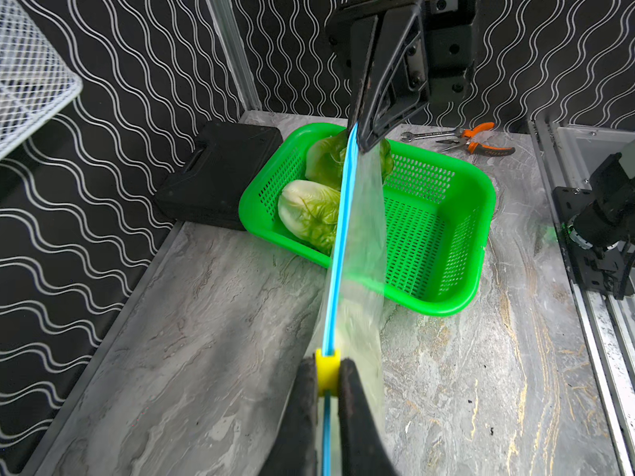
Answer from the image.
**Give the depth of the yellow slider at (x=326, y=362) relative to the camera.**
0.090 m

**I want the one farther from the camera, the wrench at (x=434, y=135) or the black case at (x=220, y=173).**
The wrench

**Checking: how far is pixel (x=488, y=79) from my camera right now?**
0.560 m

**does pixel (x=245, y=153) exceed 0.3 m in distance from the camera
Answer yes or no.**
Yes

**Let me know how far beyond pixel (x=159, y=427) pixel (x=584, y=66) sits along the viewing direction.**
0.109 m

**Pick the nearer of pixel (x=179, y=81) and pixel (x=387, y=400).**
Pixel (x=387, y=400)

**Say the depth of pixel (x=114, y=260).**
0.473 m

